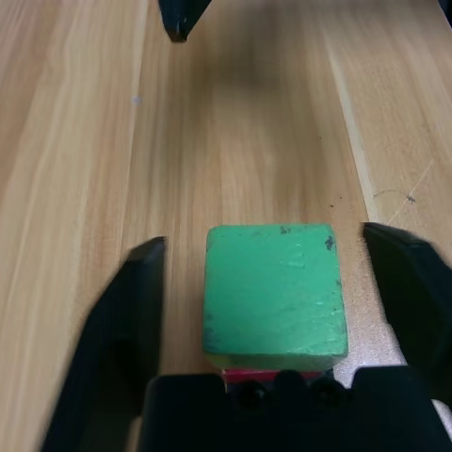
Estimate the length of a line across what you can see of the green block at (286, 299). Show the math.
Real size: about 4.3 cm
Endpoints: (204, 305), (342, 296)
Size in pixels = sqrt((342 - 204)^2 + (305 - 296)^2) = 138 px
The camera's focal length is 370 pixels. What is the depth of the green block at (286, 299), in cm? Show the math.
Distance from the camera = focal length * real size / size in pixels = 370 * 4.3 / 138 = 11.5 cm
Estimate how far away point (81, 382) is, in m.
0.070
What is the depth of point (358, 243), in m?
0.197
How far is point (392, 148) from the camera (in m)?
0.226
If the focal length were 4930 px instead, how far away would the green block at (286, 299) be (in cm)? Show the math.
Distance from the camera = focal length * real size / size in pixels = 4930 * 4.3 / 138 = 153.6 cm
